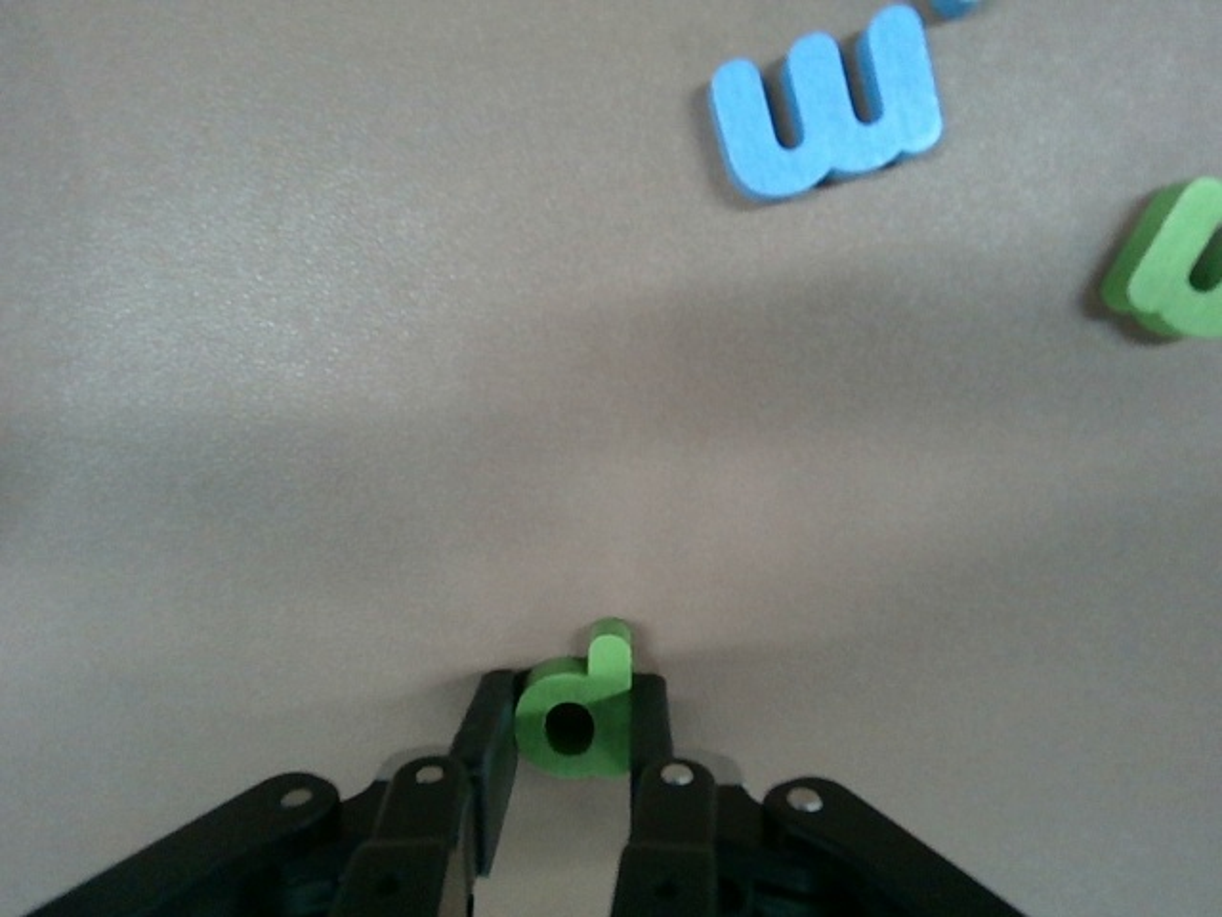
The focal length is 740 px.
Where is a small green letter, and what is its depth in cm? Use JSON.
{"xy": [575, 705], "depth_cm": 15.5}
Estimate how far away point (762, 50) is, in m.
0.13
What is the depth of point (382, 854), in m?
0.09
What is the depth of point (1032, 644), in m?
0.15
